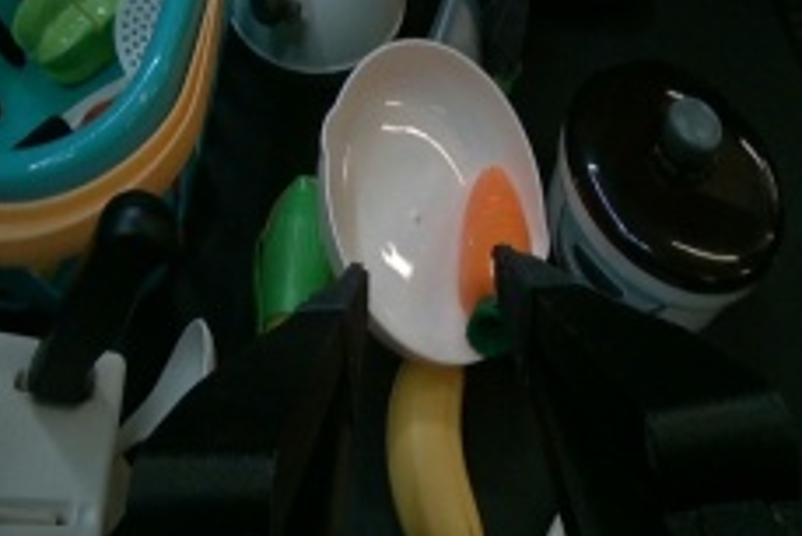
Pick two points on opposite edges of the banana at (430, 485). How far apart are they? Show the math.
Real size ≈ 3.4 cm
Opposite edges: (389, 491), (466, 481)
Size in the image = √((466 − 389)² + (491 − 481)²) = 78 px
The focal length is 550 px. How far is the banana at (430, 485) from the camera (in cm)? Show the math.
Depth = focal length × real size / size in the image = 550 × 3.4 / 78 = 24.0 cm
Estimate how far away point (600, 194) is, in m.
0.26
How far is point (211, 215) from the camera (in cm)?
30.3
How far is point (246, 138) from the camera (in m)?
0.33
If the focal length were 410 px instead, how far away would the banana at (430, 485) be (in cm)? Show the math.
Depth = focal length × real size / size in the image = 410 × 3.4 / 78 = 17.9 cm
